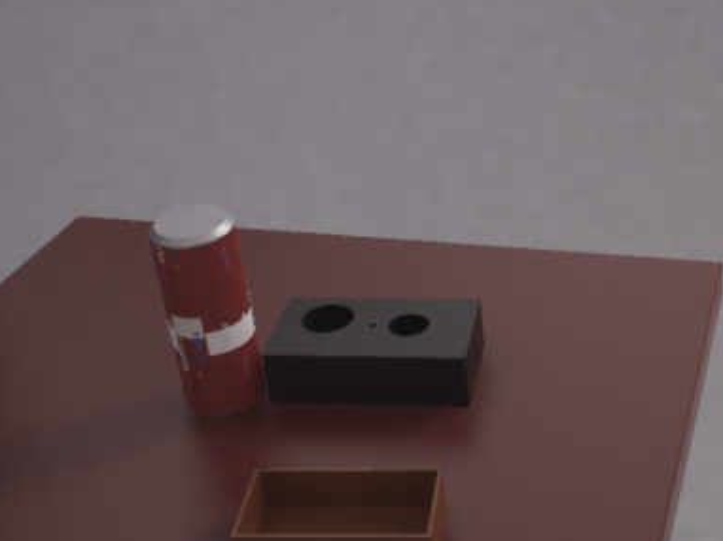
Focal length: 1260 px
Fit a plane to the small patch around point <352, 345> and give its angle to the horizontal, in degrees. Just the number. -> 0
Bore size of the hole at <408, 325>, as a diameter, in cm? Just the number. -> 2.8
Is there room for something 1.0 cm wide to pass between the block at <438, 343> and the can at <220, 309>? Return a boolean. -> false
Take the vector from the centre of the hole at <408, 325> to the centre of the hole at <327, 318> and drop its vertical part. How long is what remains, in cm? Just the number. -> 5.7
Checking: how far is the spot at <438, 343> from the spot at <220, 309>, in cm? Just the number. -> 14.0
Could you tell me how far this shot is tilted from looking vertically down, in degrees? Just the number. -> 61
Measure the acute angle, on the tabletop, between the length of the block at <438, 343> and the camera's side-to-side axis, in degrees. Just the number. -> 13
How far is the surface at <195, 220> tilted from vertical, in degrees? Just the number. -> 90
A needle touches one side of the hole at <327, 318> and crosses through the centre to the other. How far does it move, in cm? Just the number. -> 3.6
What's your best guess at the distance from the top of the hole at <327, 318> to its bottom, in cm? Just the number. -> 1.6
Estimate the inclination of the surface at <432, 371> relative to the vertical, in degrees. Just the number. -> 0
